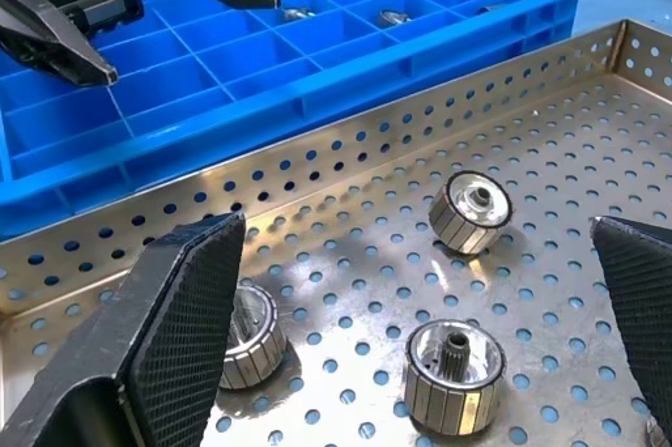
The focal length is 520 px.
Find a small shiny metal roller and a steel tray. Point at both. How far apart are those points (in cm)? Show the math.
Small shiny metal roller: at (255, 350), depth ≈ 19.5 cm
Steel tray: at (621, 119), depth ≈ 32.7 cm
Difference across the image ≈ 23.3 cm
Depth difference = 32.7 − 19.5 = 13.2 cm
Distance = √(difference across the image² + depth difference²) = √(23.3² + 13.2²) = 26.8 cm
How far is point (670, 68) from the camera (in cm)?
33.3
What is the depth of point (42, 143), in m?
0.312
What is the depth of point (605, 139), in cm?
31.5
